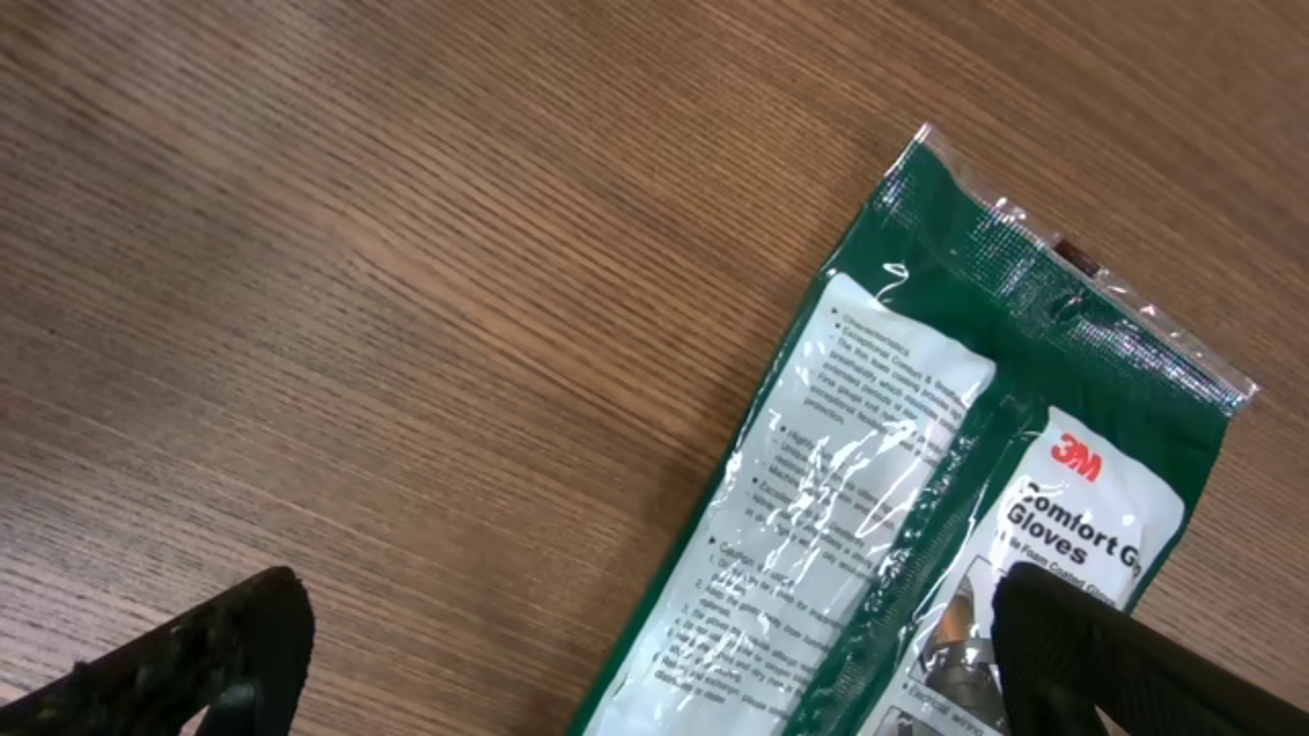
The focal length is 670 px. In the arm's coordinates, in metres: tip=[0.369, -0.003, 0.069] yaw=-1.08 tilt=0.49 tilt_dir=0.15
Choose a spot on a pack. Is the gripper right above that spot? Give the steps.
Pack: pixel (962, 510)
Going straight down, the gripper lands at: (596, 496)
Gap right in the picture ≈ 0.099 m
Gap up in the picture ≈ -0.004 m
Picture right, in the arm's axes = (cos(yaw), sin(yaw)) = (cos(-1.08), sin(-1.08)) = (0.471, -0.882)
Picture up, in the arm's axes = (-sin(yaw), cos(yaw)) = (0.882, 0.471)
Move = gap right * picture right + gap up * picture up = 0.099 * (0.471, -0.882) + (-0.004) * (0.882, 0.471) = (0.043, -0.089) m
Target = tip + move = (0.369, -0.003) + (0.043, -0.089) = (0.412, -0.092) m
Distance to move = sqrt(0.043^2 + (-0.089)^2) = 0.099 m
Lined up (within 0.02 m)? 0.099 >= 0.02, so no
